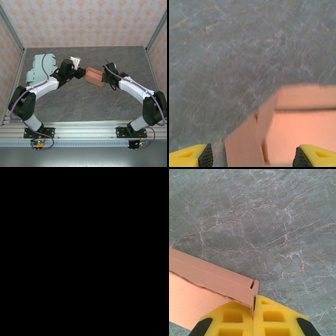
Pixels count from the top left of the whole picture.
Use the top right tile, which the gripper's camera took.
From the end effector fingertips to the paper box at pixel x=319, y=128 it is 9.4 cm.
